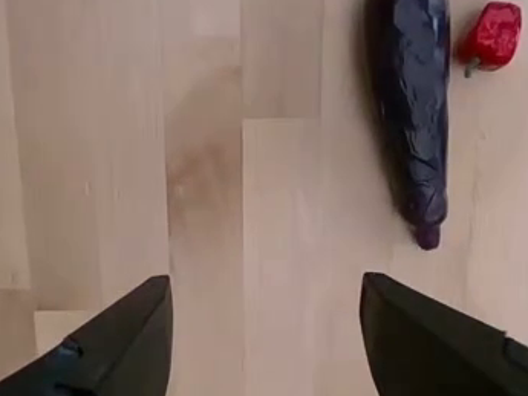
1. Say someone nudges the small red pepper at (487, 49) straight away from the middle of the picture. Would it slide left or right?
right
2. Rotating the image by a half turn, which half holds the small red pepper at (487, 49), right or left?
left
